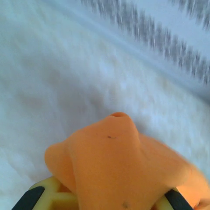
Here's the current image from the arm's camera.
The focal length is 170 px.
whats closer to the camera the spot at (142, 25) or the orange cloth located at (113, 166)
orange cloth located at (113, 166)

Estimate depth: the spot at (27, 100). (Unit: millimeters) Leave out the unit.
334

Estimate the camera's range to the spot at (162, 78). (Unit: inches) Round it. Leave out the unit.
22

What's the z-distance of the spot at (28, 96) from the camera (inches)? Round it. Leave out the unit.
13

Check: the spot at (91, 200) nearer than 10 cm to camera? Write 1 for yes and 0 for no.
1

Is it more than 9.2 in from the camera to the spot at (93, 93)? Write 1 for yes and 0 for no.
1

